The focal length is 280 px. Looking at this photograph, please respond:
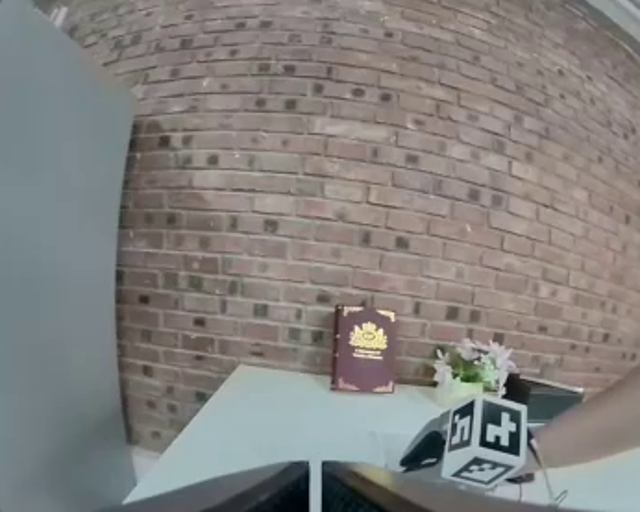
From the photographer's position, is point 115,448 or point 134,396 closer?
point 115,448

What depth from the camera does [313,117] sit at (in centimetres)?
78.1

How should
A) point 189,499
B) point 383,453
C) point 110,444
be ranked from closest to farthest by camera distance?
point 189,499 → point 383,453 → point 110,444

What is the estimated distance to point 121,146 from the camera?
0.673m

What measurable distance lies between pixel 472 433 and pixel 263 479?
0.793 ft

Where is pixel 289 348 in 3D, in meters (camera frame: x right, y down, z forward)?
(-0.087, 0.261, 0.755)

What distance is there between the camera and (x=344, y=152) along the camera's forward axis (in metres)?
0.778

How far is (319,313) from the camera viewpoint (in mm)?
760

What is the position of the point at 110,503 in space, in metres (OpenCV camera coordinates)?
(-0.659, 0.723, 0.504)

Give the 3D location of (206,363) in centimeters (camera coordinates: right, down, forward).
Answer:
(-34.4, 31.1, 74.9)

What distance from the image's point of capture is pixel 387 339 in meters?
0.687

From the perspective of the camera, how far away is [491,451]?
0.638 feet

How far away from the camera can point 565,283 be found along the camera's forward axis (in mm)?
777

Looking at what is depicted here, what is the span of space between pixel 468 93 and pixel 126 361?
1.375 m

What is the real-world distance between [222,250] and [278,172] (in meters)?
0.264

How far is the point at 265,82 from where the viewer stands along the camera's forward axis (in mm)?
784

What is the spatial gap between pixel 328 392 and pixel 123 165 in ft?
2.752

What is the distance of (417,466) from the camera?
302mm

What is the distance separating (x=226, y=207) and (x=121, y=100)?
42.1 cm

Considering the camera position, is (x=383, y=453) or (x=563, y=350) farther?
(x=563, y=350)

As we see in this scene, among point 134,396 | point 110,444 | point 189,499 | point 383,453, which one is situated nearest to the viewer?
point 189,499

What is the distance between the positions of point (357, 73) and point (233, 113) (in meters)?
0.375
